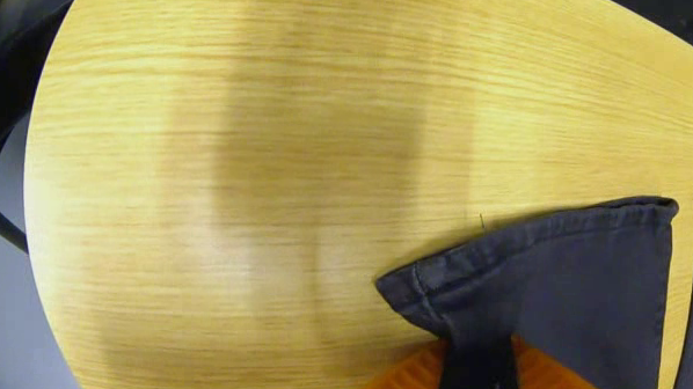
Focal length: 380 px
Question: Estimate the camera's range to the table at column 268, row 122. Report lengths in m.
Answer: 0.124 m

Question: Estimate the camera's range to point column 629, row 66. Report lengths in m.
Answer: 0.163 m

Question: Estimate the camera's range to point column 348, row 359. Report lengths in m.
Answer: 0.127 m

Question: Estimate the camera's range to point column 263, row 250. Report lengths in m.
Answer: 0.123 m

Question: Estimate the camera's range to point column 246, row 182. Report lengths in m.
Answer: 0.122 m

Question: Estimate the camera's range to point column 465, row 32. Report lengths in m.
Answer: 0.140 m

